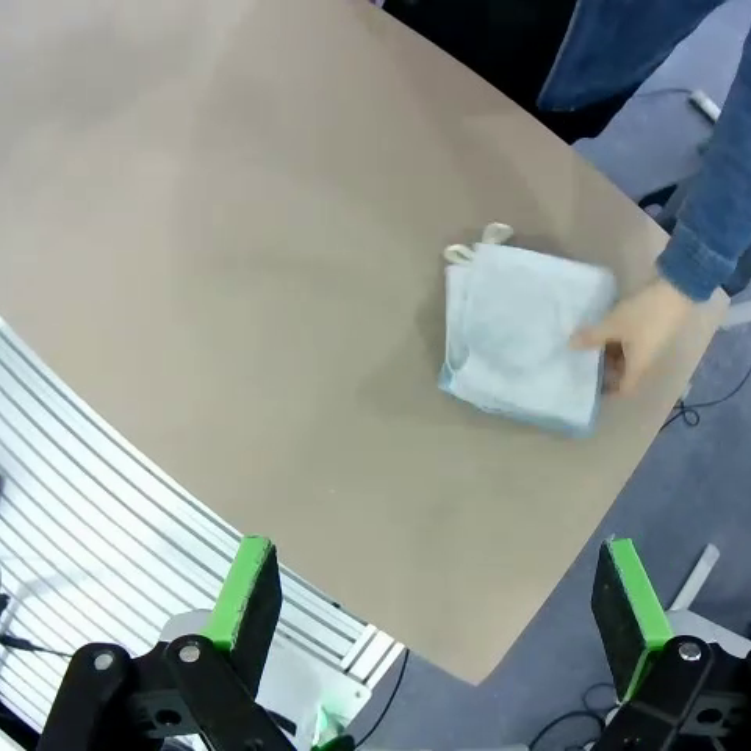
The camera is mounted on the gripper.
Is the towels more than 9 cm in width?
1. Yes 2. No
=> 1
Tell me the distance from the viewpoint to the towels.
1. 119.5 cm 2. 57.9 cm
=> 2
